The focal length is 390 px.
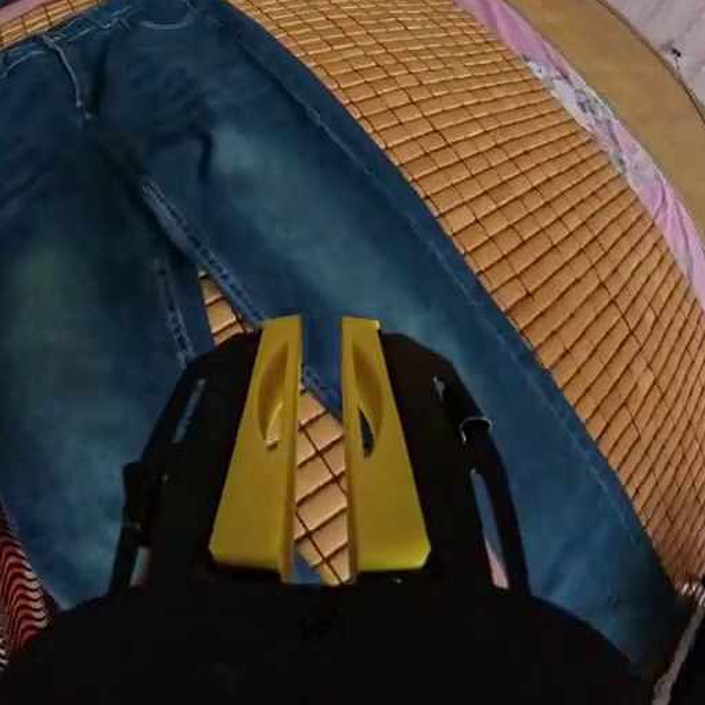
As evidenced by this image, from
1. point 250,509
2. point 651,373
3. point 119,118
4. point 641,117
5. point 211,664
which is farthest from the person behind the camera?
point 641,117

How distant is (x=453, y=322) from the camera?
319mm

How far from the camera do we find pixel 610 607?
0.939ft

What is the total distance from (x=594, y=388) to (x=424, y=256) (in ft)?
0.702

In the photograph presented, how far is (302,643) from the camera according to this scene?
0.044 meters

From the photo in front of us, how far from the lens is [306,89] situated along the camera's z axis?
343mm

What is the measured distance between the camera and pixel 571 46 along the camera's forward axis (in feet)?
1.857

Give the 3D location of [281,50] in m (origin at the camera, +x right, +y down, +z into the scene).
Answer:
(-0.074, -0.335, 0.348)

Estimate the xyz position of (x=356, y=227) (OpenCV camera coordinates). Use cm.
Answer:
(0.4, -10.4, 31.5)

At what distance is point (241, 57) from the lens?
1.104 ft

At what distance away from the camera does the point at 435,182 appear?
0.367 metres

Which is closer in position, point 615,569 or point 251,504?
point 251,504

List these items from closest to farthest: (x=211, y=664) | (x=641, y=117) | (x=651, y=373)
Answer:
(x=211, y=664)
(x=651, y=373)
(x=641, y=117)

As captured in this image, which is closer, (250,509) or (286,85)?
(250,509)

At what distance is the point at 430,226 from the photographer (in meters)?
0.340

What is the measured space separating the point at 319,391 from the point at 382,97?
1.096ft

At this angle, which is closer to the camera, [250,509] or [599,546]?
[250,509]

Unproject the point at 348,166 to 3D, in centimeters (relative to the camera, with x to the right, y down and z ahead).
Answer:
(-0.2, -17.0, 33.2)

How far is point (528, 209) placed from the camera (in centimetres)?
38.8

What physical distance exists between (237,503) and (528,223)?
414 mm

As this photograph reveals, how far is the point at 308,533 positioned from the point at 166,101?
1.308ft

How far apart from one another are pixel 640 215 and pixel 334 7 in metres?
0.523

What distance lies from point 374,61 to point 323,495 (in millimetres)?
478
